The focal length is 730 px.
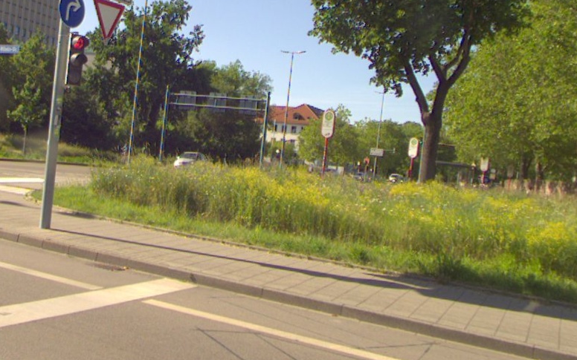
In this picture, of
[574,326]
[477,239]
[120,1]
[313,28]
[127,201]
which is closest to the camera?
[574,326]

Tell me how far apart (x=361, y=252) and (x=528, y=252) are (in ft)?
9.00

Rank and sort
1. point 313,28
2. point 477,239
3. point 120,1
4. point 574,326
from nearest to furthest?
point 574,326, point 120,1, point 477,239, point 313,28

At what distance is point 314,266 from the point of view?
460 inches

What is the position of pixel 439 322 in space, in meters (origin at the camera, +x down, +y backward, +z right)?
(1.56, -8.94, 1.64)

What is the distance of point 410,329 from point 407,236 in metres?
4.88

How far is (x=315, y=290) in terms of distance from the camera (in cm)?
983

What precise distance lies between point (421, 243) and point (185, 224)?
4098 mm

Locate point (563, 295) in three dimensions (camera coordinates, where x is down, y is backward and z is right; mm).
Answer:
(1530, -11292, 3681)

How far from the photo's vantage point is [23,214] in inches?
519

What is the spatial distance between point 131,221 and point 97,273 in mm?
4483

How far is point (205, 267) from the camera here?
10.3m

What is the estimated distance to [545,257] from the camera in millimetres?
12823

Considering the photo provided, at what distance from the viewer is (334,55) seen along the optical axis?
96.9 feet

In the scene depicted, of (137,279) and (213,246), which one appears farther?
(213,246)

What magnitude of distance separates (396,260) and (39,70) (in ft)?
228

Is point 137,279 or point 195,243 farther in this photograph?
point 195,243

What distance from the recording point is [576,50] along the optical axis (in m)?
42.8

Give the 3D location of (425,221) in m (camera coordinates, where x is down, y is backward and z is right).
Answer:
(0.71, -13.84, 2.31)

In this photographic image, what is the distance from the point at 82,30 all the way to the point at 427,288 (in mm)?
7732

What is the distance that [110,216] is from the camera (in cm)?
1379

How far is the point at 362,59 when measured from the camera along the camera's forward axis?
2694 cm

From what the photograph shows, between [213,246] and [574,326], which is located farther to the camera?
[213,246]
